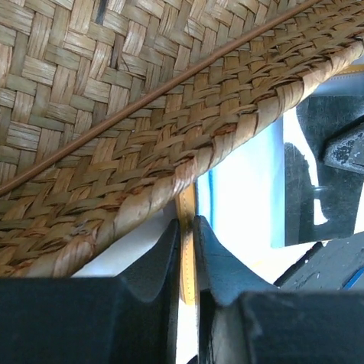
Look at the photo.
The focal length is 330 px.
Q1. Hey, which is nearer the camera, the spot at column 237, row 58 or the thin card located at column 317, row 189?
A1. the spot at column 237, row 58

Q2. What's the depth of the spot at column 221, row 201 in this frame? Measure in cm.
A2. approx. 16.0 cm

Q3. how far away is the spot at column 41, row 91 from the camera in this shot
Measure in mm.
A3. approx. 105 mm

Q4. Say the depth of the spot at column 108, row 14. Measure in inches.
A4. approx. 4.4 in

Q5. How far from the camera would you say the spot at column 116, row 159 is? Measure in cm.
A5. approx. 10.4 cm

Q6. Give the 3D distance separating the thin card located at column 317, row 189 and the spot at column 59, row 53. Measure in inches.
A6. approx. 5.9 in

